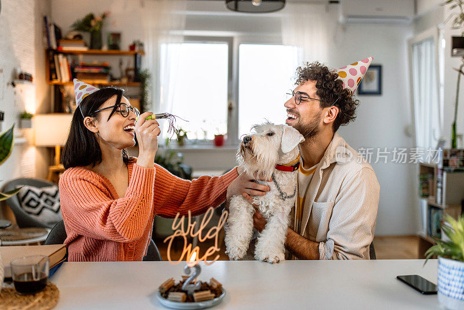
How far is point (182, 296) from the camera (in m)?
1.053
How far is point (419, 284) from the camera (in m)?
1.181
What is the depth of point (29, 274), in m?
1.059
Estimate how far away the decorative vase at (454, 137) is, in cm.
378.1
